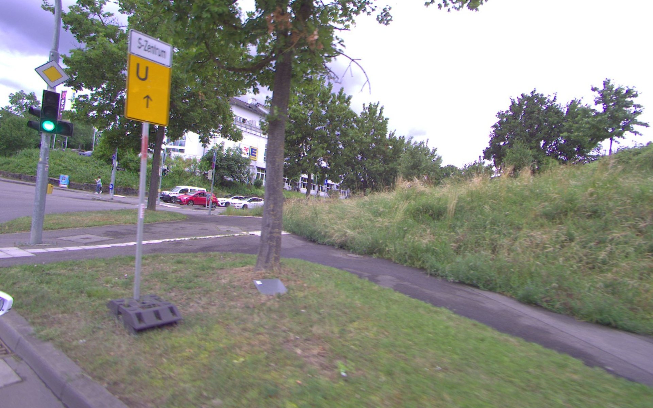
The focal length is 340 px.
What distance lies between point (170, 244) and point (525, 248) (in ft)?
28.8

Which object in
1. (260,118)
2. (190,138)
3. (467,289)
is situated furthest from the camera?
(190,138)

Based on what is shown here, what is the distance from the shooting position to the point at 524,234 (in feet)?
27.6

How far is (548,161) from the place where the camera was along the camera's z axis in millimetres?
38958

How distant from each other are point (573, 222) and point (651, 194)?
246cm

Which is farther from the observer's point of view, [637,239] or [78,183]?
[78,183]

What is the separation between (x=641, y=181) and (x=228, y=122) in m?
15.5

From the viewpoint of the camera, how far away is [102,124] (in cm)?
1384

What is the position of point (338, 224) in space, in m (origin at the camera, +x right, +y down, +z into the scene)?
(0.39, 0.44, 13.03)

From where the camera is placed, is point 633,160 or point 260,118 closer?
point 260,118

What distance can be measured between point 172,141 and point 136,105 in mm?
17417

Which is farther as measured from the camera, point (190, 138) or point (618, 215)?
point (190, 138)

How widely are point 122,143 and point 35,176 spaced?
24.4 m

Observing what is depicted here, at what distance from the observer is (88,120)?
13.8 m

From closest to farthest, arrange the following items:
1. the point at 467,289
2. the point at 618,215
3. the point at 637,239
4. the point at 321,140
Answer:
the point at 467,289 → the point at 637,239 → the point at 618,215 → the point at 321,140

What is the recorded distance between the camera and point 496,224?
9707 mm

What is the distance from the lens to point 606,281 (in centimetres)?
633

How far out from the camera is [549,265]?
744cm

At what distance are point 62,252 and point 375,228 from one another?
8.33m

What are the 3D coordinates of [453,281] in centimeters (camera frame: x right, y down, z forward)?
(266, 139, 710)

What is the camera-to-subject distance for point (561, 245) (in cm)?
811

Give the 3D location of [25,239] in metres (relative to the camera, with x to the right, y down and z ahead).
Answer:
(-6.64, 0.56, 7.37)

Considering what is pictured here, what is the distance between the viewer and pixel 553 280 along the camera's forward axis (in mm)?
6301
